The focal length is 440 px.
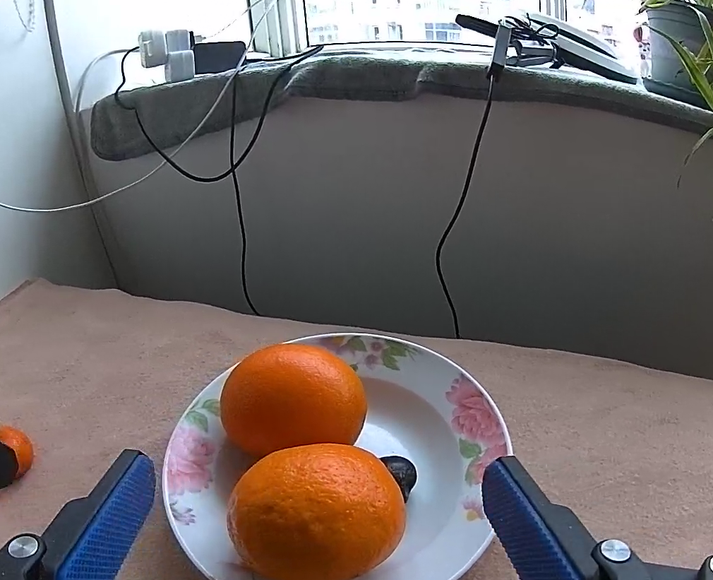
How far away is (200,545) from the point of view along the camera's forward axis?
0.525 ft

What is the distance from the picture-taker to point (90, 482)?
0.214 meters

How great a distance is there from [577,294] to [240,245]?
0.378 m

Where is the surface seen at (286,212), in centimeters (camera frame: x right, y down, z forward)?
(-7.3, -8.3, 45.5)

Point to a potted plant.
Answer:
[694, 41]

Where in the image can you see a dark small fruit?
(402, 473)

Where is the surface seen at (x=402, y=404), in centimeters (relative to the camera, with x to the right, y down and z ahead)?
(2.8, 6.7, 25.1)

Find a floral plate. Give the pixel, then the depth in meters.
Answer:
[476,429], 0.218 meters

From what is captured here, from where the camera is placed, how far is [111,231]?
1.837 feet

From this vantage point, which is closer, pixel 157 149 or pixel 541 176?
pixel 541 176

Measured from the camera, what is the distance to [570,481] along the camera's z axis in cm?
21.0

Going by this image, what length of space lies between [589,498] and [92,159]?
0.652 m

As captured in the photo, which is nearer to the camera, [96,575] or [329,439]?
[96,575]

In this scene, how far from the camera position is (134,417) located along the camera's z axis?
10.33 inches

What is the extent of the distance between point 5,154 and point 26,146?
0.117ft

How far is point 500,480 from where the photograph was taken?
101 mm

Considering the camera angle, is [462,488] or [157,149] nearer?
[462,488]

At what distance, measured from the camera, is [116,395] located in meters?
0.281

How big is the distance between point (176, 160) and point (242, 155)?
0.364ft

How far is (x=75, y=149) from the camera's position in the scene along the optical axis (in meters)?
0.500
